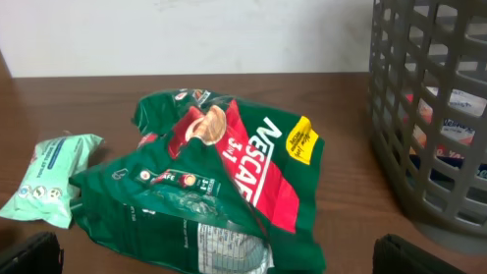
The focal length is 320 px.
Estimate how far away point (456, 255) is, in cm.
26.7
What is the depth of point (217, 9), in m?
0.558
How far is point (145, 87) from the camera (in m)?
0.596
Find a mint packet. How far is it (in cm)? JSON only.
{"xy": [43, 195], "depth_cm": 32.6}
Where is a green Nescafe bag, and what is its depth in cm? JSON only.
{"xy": [198, 205], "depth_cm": 23.3}
